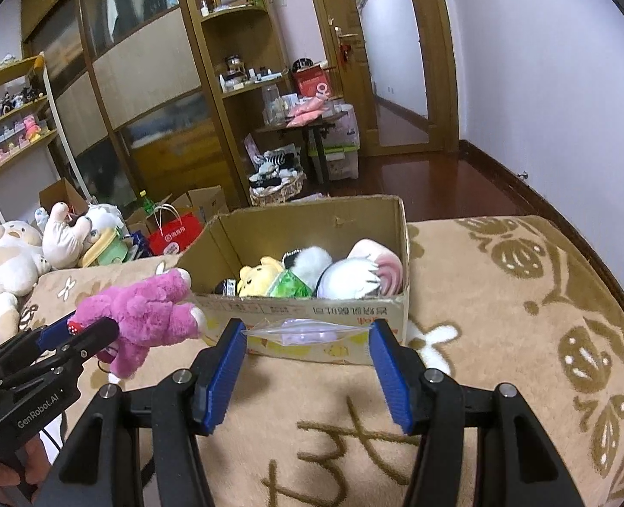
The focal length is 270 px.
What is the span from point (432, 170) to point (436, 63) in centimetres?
81.0

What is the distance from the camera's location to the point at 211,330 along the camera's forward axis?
0.275 meters

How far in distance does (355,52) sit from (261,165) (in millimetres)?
1029

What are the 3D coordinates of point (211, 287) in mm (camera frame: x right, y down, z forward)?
(-133, 45, 332)

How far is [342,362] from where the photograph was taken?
0.254 meters

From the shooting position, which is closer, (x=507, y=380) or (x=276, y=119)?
(x=507, y=380)

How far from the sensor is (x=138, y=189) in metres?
1.362

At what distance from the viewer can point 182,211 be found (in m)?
1.168

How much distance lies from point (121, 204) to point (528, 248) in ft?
6.947

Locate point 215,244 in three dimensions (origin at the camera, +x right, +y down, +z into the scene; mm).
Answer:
(-131, -12, 345)

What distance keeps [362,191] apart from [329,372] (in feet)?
4.468

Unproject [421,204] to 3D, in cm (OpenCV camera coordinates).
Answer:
(57.7, -25.6, 130.6)

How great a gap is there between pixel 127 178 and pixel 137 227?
529 mm

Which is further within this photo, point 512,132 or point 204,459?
point 512,132

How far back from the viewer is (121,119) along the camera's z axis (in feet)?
3.507

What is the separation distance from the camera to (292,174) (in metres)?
1.302

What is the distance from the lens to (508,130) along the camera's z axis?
3.660 feet

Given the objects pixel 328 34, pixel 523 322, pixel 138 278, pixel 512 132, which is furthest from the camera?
pixel 328 34

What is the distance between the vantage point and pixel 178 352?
0.306 meters

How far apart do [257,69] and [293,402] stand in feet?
4.962

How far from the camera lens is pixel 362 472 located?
0.165 meters

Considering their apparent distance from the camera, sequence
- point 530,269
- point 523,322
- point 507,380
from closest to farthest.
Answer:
point 507,380 < point 523,322 < point 530,269

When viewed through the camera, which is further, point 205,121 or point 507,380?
point 205,121
